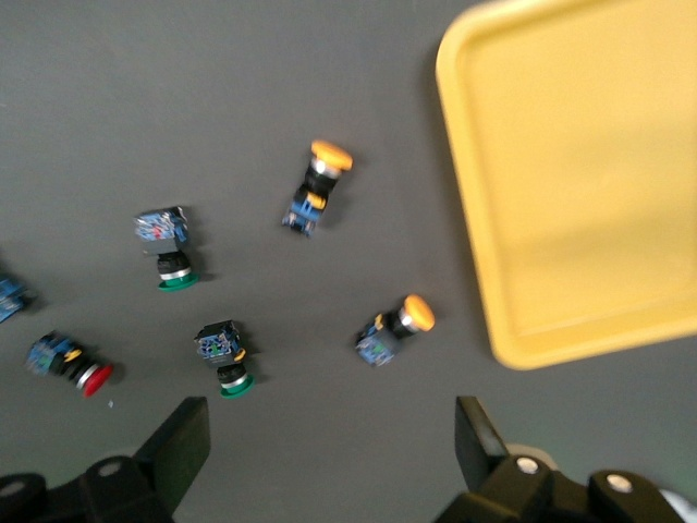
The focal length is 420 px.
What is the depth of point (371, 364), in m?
0.437
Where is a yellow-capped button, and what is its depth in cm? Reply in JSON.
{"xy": [332, 155], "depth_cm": 35.9}
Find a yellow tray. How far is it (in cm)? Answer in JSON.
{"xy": [570, 95], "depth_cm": 35.6}
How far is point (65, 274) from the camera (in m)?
0.438
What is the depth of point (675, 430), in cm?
49.1
